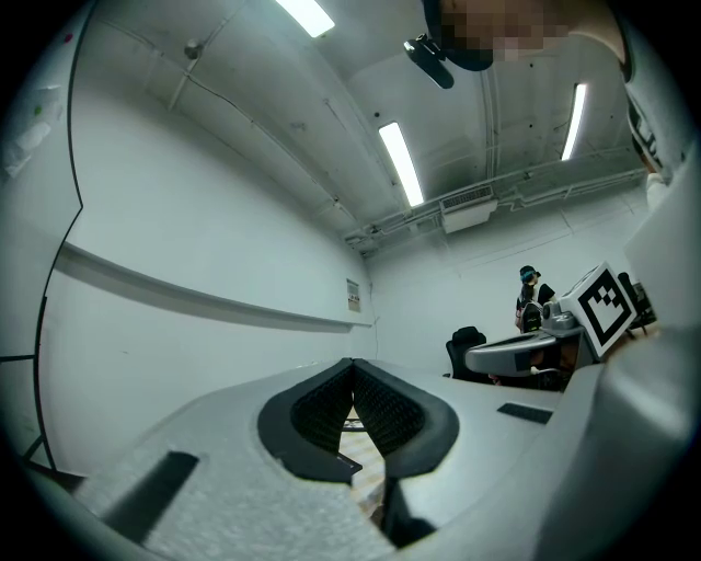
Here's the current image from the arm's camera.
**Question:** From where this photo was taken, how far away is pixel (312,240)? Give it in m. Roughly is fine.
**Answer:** 2.3

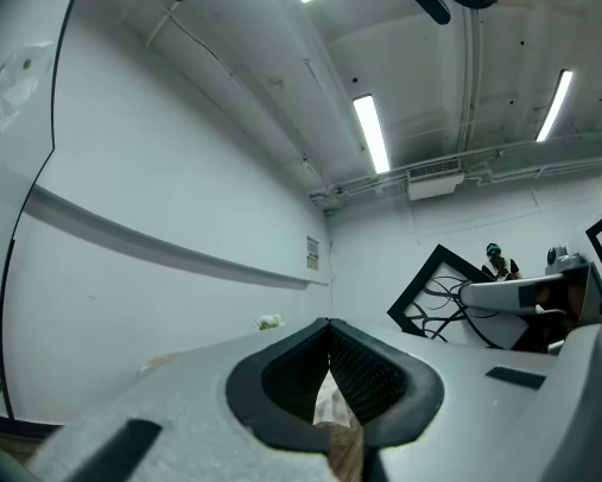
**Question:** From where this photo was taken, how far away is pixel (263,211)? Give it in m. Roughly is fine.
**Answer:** 2.2

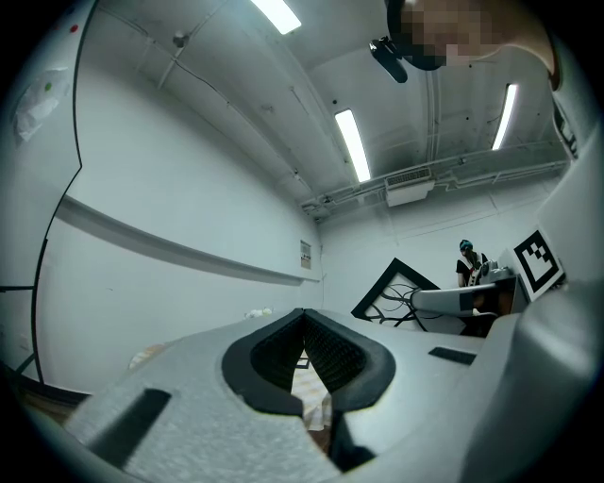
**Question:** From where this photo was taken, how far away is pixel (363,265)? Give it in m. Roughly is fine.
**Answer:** 2.9

